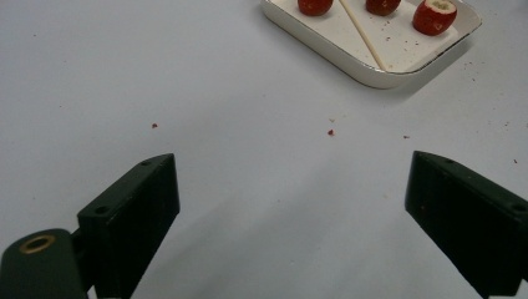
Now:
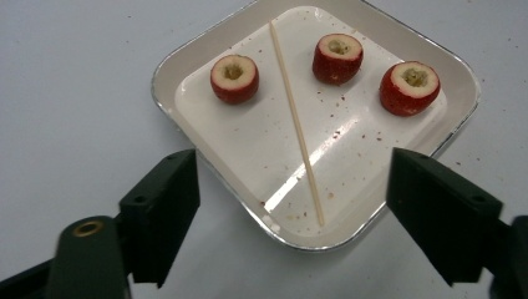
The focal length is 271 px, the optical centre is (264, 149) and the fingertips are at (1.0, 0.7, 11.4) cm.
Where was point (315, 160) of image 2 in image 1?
[375, 46]
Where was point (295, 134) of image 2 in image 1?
[359, 34]
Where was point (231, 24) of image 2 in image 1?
out of view
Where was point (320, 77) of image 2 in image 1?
[373, 6]
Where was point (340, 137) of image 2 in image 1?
[390, 40]
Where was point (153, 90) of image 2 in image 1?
out of view
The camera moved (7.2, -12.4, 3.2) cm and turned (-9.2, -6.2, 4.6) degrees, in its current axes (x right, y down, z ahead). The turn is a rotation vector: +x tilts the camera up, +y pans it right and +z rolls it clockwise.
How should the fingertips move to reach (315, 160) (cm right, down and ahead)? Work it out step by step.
Match in image 1: (375, 46)
Lens distortion: small
With the camera's turn undone = (375, 46) rotated by (9.2, 6.2, -4.6) degrees = (410, -26)
Parallax in y = -26 − 160 = -186 px
Pixels from centre = -26 − 149 = -175 px
Depth = (focal length × move down − pixels from centre × move ahead) / parallax = (271 × (-12.4) − (-175) × 3.2) / (-186) = (-3360.4 − (-560)) / (-186) = -2800.4 / (-186) = 15.1 cm
Right of the camera = (x − centre x) × depth / focal length = (315 − 264) × 15.1 / 271 = 2.8 cm
Down from the camera = (y − centre y) × depth / focal length = (160 − 149) × 15.1 / 271 = 0.6 cm
Offset = (right, down, depth) − fingertips = (2.8, 0.6, 15.1) − (1.0, 0.7, 11.4) = (1.8, -0.1, 3.7) cm
Would the fingertips close on that exact spot? no
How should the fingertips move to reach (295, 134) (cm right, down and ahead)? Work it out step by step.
Match in image 1: (359, 34)
Lens distortion: small
With the camera's turn undone = (359, 34) rotated by (9.2, 6.2, -4.6) degrees = (391, -39)
Parallax in y = -39 − 134 = -173 px
Pixels from centre = -39 − 149 = -188 px
Depth = (focal length × move down − pixels from centre × move ahead) / parallax = (271 × (-12.4) − (-188) × 3.2) / (-173) = (-3360.4 − (-601.6)) / (-173) = -2758.8 / (-173) = 15.9 cm
Right of the camera = (x − centre x) × depth / focal length = (295 − 264) × 15.9 / 271 = 1.8 cm
Down from the camera = (y − centre y) × depth / focal length = (134 − 149) × 15.9 / 271 = -0.9 cm
Offset = (right, down, depth) − fingertips = (1.8, -0.9, 15.9) − (1.0, 0.7, 11.4) = (0.8, -1.6, 4.5) cm
Would the fingertips close on that exact spot? no
